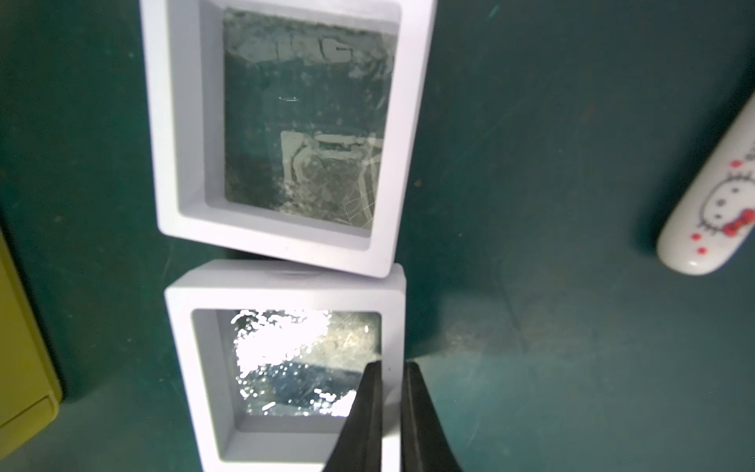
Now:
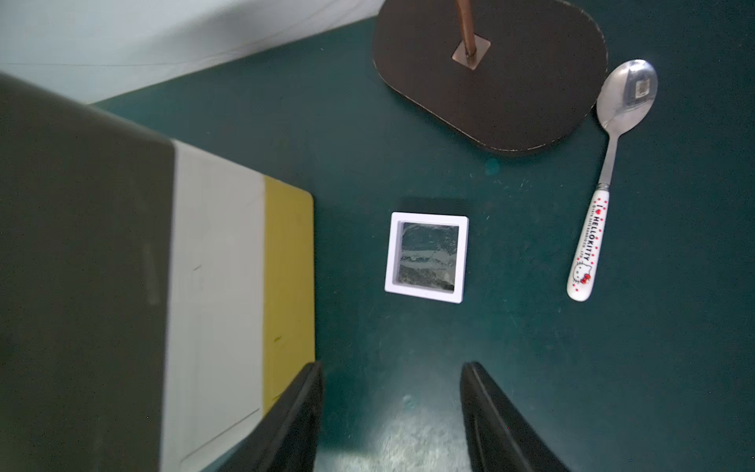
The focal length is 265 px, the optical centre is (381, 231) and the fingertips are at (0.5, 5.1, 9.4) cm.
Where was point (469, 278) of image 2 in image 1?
[413, 202]
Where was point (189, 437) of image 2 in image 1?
out of view
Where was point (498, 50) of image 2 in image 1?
out of view
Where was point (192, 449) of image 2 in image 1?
out of view
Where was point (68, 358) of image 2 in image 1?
out of view
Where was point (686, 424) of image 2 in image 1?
out of view
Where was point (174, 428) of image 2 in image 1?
out of view
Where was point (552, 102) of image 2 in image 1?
out of view
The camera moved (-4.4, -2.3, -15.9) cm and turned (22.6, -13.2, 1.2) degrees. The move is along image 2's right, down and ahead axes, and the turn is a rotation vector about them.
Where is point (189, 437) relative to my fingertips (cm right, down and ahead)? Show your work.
Same point in image 1: out of view, so can't triangulate
Depth ≈ 14.8 cm
Right of the camera ≈ -10.8 cm
Down from the camera ≈ 10.8 cm
From the fingertips = (right, down, depth) − fingertips = (-10.8, 10.8, 14.8) − (0.5, 5.1, 9.4) = (-11.3, 5.7, 5.4) cm
Is that point where the fingertips would close? no
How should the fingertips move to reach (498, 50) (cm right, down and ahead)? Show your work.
Same point in image 1: out of view, so can't triangulate
Depth ≈ 23.2 cm
Right of the camera ≈ 10.2 cm
Down from the camera ≈ -14.8 cm
From the fingertips = (right, down, depth) − fingertips = (10.2, -14.8, 23.2) − (0.5, 5.1, 9.4) = (9.7, -19.9, 13.8) cm
Is that point where the fingertips would close? no
